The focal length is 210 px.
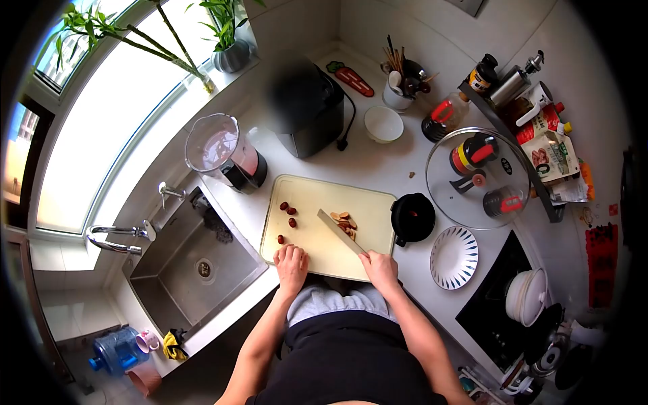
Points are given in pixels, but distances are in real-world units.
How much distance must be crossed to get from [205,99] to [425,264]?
2.919ft

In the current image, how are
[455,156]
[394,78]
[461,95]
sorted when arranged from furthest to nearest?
[455,156], [394,78], [461,95]

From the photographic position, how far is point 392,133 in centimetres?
60.3

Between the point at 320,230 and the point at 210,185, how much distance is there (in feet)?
1.326

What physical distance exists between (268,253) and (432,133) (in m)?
0.666

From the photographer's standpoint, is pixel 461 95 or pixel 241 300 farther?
pixel 241 300

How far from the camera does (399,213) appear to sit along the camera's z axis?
553 mm

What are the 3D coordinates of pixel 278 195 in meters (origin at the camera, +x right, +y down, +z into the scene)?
(-0.125, -0.013, 0.627)

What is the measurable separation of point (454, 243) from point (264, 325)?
2.016 feet

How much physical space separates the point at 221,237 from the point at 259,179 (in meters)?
0.356

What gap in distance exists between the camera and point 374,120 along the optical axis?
60.5 cm

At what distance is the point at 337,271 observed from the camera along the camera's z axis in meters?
0.573

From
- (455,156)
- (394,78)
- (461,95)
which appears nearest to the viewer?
(461,95)

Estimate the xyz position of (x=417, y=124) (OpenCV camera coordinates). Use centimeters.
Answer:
(35.0, -26.7, 65.2)

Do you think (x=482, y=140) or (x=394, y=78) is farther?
(x=394, y=78)

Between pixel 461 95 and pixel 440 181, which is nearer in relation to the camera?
pixel 461 95

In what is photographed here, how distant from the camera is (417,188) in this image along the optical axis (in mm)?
626

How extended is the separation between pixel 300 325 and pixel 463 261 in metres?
0.542

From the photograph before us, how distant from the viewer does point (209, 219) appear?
0.801m

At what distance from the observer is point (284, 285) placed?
515 millimetres

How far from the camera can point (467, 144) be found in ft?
1.753

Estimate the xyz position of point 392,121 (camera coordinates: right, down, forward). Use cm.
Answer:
(22.9, -24.7, 59.8)

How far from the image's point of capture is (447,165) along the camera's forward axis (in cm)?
63.8
